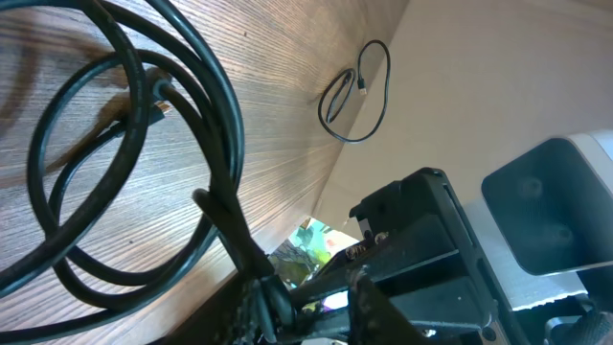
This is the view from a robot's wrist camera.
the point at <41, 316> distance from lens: 19.7 cm
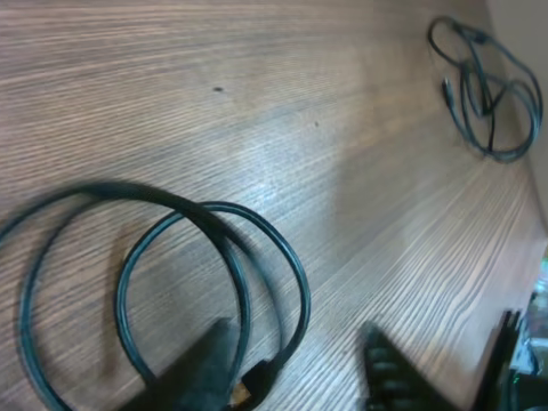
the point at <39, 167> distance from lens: 18.0 cm
